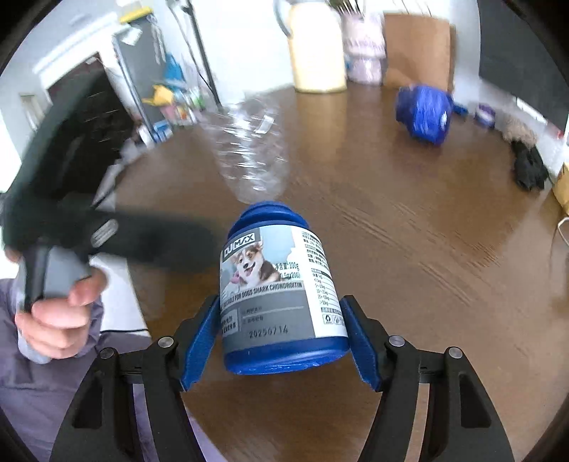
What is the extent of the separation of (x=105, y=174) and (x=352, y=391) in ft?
0.763

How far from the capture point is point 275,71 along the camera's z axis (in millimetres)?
857

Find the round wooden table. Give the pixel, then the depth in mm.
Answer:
[409,220], 173 mm

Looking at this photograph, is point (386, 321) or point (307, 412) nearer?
point (307, 412)

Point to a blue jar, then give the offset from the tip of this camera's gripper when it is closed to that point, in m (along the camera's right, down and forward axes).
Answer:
[283, 295], offset (-0.001, -0.015, -0.045)

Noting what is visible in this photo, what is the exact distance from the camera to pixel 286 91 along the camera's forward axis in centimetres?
48.1

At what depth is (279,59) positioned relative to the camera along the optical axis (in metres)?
0.771

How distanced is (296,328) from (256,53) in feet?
4.168

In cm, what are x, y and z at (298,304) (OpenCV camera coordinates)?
(0.6, 2.5, 8.3)

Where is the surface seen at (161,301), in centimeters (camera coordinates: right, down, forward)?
(-10.4, 5.2, 16.2)

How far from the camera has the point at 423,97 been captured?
0.196m

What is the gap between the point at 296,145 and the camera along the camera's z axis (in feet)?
0.907

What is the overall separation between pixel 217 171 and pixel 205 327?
229 millimetres

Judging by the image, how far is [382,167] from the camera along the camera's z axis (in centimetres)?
22.4

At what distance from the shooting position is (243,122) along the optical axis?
145 millimetres

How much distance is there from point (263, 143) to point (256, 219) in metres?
0.083

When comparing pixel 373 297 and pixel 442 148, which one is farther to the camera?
pixel 442 148

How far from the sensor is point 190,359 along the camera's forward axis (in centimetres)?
6.5
